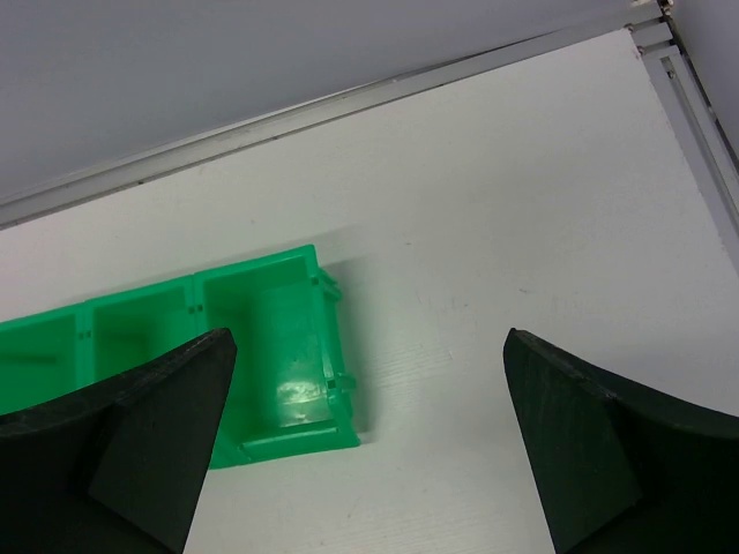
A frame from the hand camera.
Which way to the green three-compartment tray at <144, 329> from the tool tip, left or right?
Left.
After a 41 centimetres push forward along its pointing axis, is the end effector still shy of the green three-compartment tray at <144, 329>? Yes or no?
No.
